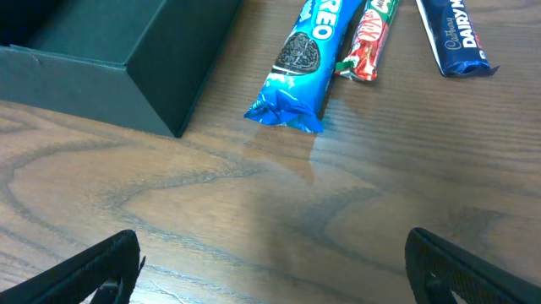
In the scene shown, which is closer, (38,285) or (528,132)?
(38,285)

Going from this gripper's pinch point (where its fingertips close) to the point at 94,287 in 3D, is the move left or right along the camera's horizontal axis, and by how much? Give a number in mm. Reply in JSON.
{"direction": "left", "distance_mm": 47}

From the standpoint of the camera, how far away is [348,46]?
0.242 meters

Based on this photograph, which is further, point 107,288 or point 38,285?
point 107,288

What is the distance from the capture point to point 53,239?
18.4cm

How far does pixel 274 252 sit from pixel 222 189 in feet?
0.182

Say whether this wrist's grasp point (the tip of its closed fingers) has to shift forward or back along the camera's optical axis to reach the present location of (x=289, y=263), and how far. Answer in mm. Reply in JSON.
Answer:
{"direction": "forward", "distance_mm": 75}

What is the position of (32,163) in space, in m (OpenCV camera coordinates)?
(-0.183, 0.010, 0.211)

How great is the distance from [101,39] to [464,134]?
1.085 feet

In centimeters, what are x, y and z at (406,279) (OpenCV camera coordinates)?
(8.2, 7.6, 16.2)

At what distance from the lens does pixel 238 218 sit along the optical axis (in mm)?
184

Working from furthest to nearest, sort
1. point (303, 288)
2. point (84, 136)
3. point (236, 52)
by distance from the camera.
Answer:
point (236, 52) > point (84, 136) > point (303, 288)

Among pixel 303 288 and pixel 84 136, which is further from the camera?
pixel 84 136

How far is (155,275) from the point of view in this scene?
17.0 centimetres

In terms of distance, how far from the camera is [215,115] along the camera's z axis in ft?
0.724

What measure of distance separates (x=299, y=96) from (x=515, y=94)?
0.594ft

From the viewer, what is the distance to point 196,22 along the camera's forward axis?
0.697ft

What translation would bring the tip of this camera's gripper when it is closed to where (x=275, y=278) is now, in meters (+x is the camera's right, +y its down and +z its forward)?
(0.005, 0.043, 0.071)

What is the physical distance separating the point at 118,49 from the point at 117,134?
0.097 metres

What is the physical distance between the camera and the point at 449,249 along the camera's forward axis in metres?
0.076

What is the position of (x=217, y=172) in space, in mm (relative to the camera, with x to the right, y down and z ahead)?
(-36, 16, 199)

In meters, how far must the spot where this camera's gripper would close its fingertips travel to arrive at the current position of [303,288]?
0.086

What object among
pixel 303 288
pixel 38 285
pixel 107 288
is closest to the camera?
pixel 38 285

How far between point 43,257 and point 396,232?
23.1cm

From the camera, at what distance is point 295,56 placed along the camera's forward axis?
18.2 cm

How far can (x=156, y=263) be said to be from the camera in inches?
6.83

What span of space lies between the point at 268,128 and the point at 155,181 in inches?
3.61
